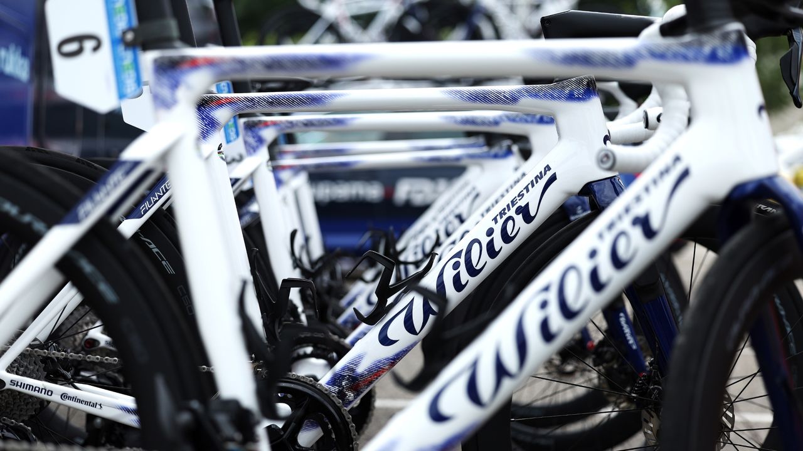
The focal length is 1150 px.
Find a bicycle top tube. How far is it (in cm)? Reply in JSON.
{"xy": [447, 62], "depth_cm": 105.2}
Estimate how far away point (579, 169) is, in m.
1.27
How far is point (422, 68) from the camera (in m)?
1.06
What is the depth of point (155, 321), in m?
1.03
